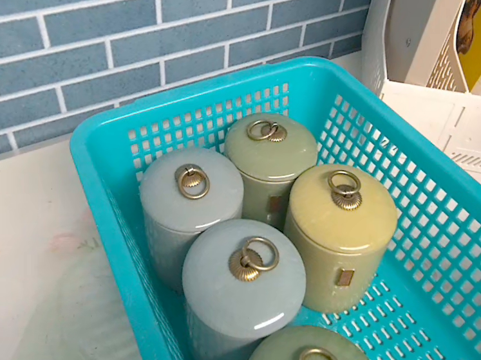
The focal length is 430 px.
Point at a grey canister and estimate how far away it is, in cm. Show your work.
Position in the image: (243, 275)
Opposite edges: (186, 258), (276, 330)
Size in pixels = √((276 - 186)² + (330 - 258)²) = 115 px
True size ≈ 7.0 cm
Distance from the camera = focal length × true size / size in pixels = 430 × 7.0 / 115 = 26.2 cm
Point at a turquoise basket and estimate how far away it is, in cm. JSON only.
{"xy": [474, 296], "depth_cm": 32.0}
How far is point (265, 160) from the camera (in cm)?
34.9
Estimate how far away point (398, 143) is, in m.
0.355
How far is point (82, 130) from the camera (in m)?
0.349
